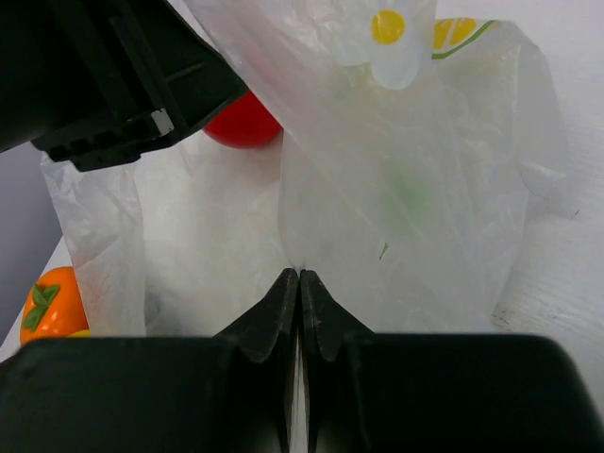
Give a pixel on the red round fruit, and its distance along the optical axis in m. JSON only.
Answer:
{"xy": [243, 121], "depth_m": 0.281}

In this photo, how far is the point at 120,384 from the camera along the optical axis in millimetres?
31

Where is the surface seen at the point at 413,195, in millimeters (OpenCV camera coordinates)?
(69, -17, 222)

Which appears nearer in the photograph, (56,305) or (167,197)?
(56,305)

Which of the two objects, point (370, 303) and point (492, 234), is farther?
point (370, 303)

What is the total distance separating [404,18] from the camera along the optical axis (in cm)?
23.1

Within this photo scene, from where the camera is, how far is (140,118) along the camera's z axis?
0.135 m

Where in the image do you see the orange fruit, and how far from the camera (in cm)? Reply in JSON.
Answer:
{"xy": [52, 302], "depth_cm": 31.1}

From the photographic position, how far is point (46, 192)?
495mm

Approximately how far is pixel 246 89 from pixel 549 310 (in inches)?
7.56

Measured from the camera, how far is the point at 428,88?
229mm

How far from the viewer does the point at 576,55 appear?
0.209 metres

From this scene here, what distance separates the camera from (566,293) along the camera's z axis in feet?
0.577

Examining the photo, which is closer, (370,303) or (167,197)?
(370,303)

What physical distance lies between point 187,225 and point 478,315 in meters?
0.249

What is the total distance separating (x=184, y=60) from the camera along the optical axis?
0.166 m

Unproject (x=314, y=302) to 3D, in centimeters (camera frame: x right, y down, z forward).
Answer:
(0.4, 2.1, 10.3)

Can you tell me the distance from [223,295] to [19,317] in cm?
36.2

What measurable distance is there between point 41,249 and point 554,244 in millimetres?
593
